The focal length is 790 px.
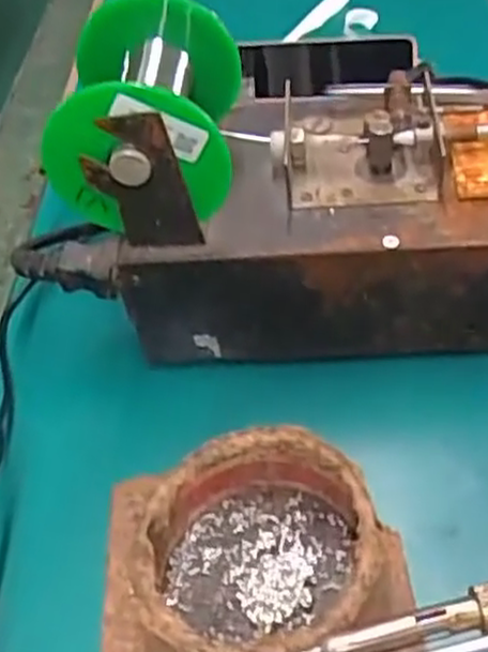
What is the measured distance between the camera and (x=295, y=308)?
33.5cm

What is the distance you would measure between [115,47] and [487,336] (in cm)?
20.3

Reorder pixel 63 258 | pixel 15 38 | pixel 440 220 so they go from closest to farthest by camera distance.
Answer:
1. pixel 440 220
2. pixel 63 258
3. pixel 15 38

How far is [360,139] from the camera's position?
1.113 feet

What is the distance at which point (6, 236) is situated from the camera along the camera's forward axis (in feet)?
1.47

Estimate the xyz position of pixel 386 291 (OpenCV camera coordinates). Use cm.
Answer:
(6.0, -1.4, 32.4)

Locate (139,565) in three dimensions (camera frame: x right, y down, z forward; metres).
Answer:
(-0.034, 0.078, 0.265)

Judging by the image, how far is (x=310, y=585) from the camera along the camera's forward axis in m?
0.29

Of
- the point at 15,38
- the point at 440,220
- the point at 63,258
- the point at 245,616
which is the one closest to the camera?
the point at 245,616

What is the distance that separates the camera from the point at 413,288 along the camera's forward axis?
32.2 centimetres

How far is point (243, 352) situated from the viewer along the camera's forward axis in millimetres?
358

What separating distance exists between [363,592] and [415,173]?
174 millimetres

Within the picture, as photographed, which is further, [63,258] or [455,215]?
[63,258]

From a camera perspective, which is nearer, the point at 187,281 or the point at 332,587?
the point at 332,587

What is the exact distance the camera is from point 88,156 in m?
0.29

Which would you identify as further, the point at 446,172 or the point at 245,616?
the point at 446,172

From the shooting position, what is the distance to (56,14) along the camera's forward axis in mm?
638

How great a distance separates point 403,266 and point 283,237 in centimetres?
5.0

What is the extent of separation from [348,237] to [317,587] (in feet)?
0.43

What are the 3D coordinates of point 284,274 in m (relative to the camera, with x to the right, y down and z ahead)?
(0.017, -0.021, 0.320)

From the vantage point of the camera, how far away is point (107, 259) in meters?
0.34

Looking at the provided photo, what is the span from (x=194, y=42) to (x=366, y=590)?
22.6cm
